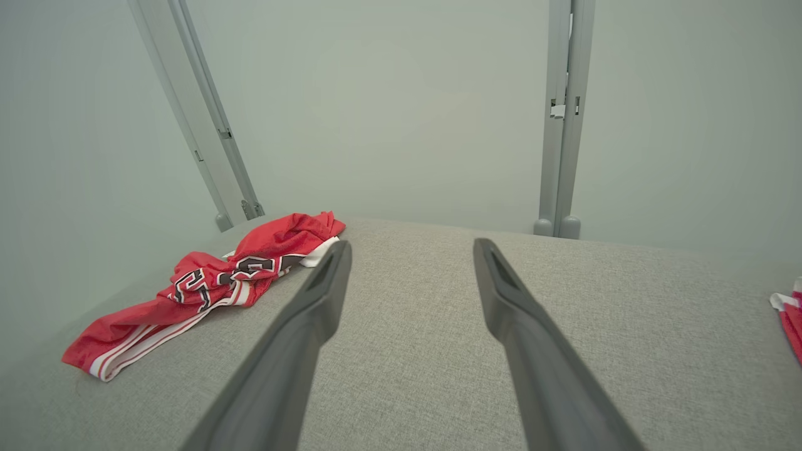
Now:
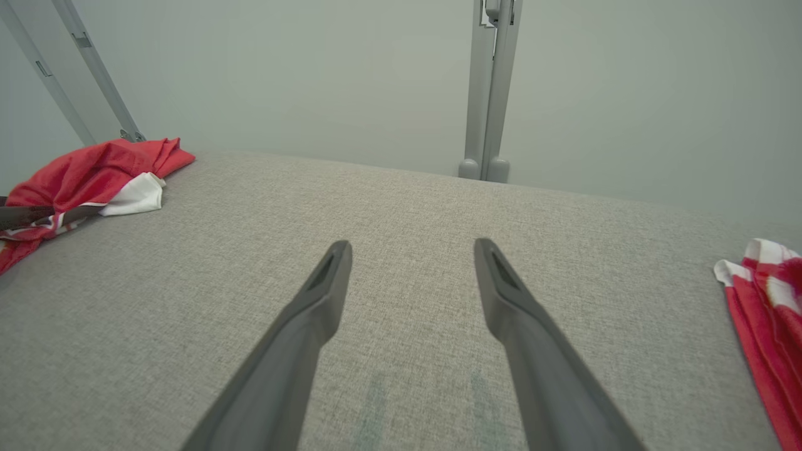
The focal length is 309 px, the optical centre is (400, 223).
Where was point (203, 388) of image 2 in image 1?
[433, 368]
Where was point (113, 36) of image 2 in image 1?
[250, 130]
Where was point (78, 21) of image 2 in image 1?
[223, 120]
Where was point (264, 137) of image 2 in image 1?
[361, 204]
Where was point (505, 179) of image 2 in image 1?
[576, 235]
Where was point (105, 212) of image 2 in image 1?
[305, 263]
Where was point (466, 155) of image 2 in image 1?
[540, 216]
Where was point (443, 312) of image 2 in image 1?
[574, 327]
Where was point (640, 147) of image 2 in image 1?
[704, 204]
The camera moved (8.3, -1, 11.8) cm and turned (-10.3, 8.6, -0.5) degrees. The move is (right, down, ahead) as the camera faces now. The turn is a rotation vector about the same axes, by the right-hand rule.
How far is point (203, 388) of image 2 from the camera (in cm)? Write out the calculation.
Match in image 1: (433, 368)
Lens distortion: small
Corrected for the turn = (433, 368) rotated by (10.3, -8.6, 0.5) degrees = (385, 304)
Disparity in x = 385 - 203 = 182 px
Pixels from centre = 385 - 400 = -15 px
Depth = (focal length * move right - pixels from centre * move ahead) / disparity = (309 * 8.3 - (-15) * 11.8) / 182 = (2564.7 - (-177)) / 182 = 2741.7 / 182 = 15.1 cm
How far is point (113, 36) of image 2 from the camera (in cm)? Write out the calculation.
Match in image 1: (250, 130)
Lens distortion: too large to triangulate
Estimated depth ≈ 69.2 cm
